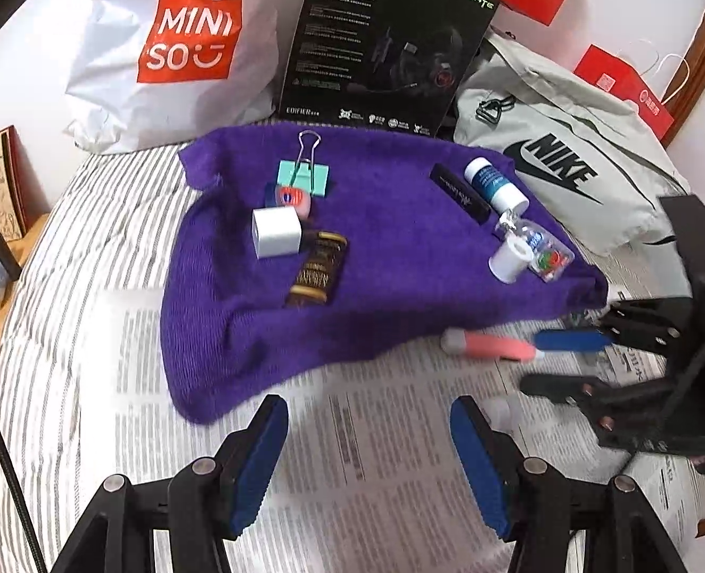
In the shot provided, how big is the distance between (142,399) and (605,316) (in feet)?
0.980

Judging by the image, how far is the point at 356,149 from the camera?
30.7 centimetres

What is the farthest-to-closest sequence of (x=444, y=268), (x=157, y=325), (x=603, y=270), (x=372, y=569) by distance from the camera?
1. (x=603, y=270)
2. (x=444, y=268)
3. (x=157, y=325)
4. (x=372, y=569)

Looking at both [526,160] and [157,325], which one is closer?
[157,325]

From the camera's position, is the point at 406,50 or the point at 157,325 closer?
the point at 157,325

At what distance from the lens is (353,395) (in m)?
0.177

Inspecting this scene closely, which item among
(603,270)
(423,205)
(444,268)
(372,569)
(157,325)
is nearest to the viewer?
(372,569)

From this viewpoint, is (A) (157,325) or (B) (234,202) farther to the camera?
(B) (234,202)

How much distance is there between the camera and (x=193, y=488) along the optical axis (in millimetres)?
61

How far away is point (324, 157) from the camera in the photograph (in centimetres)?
30.0

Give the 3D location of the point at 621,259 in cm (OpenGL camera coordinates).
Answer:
(43.3, 5.8, -39.9)

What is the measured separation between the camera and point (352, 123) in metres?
0.376

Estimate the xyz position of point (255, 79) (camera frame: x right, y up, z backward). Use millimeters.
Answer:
(-101, 216, -280)

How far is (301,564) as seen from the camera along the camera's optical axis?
0.111 metres

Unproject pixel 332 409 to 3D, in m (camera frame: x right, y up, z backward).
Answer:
(-0.011, -0.066, -0.169)

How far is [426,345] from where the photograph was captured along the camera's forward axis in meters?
0.208

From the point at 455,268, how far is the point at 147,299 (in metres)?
0.227

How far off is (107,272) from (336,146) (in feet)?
0.753

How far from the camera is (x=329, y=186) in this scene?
280 mm

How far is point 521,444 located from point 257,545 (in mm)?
171

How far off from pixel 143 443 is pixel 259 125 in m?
0.265

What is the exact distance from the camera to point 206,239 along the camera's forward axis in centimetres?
17.2

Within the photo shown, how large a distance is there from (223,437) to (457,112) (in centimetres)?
45.0
